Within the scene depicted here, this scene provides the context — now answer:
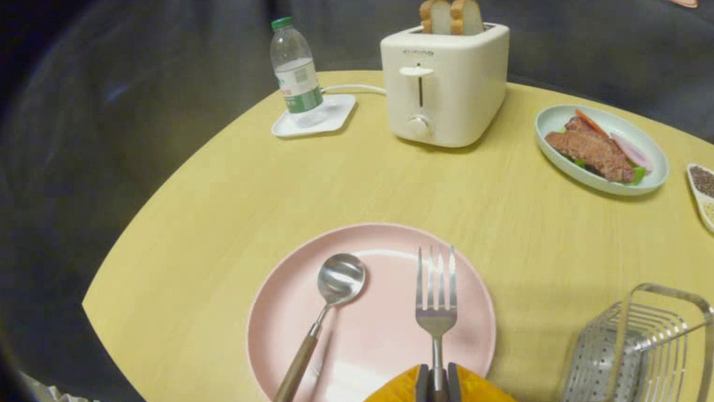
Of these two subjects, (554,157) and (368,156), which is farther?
(368,156)

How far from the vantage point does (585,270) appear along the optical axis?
0.22m

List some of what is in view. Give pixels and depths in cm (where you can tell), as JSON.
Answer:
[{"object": "bottle", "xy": [294, 69], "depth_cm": 42.5}, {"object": "fork", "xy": [436, 297]}, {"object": "toaster", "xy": [445, 85], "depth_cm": 30.4}, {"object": "wire cutlery holder", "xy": [642, 358]}, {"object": "white tray", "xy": [337, 118], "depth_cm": 50.0}, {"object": "pink plate", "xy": [388, 339], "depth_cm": 22.3}]

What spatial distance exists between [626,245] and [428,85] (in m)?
0.29

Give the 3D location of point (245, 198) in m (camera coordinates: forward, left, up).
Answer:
(0.415, 0.157, 0.009)

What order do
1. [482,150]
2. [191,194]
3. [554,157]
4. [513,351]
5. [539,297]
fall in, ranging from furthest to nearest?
1. [191,194]
2. [482,150]
3. [554,157]
4. [539,297]
5. [513,351]

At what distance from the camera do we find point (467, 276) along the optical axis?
22.9 cm

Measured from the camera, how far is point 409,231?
27.0 centimetres

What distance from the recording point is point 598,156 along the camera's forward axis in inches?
10.37

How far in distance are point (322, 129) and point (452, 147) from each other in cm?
20.8

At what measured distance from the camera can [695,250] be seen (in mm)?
176

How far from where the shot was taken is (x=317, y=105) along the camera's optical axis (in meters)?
0.49

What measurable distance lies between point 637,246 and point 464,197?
0.20 metres

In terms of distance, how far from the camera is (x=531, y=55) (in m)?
0.50

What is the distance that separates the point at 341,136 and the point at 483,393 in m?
0.42

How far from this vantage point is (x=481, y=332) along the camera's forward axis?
0.19 m

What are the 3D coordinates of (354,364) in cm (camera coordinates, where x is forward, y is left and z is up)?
(21.6, 1.0, -14.8)

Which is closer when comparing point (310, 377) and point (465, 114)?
point (310, 377)
